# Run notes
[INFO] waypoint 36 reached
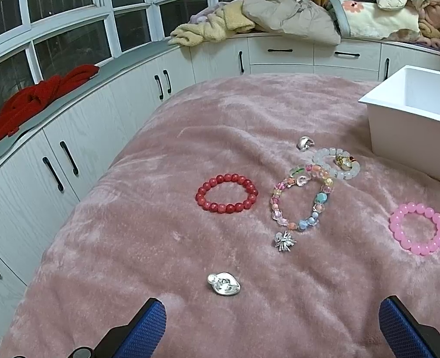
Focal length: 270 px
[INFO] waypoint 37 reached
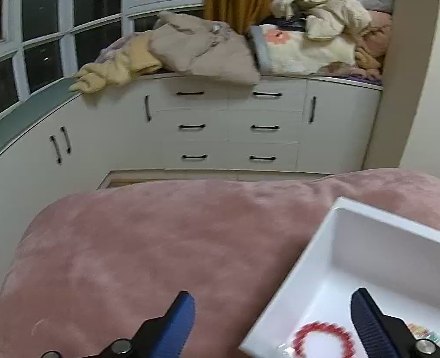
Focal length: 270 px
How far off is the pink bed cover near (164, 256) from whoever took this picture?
around 0.314 m
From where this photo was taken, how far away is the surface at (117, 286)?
around 0.281 m
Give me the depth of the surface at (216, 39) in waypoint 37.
around 1.076 m
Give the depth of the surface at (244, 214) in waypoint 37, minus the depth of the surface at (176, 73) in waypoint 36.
-1.020 m
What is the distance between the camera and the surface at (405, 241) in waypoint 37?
around 0.212 m
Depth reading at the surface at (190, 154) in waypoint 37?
around 1.407 m
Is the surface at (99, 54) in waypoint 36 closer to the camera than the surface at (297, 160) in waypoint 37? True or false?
false
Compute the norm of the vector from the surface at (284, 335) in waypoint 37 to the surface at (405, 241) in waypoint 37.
around 0.161 m
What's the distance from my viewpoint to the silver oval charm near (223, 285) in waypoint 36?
around 0.217 m
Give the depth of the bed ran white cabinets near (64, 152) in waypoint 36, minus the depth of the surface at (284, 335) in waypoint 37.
0.546 m
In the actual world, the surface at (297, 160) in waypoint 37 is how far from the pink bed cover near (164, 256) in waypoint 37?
around 1.160 m
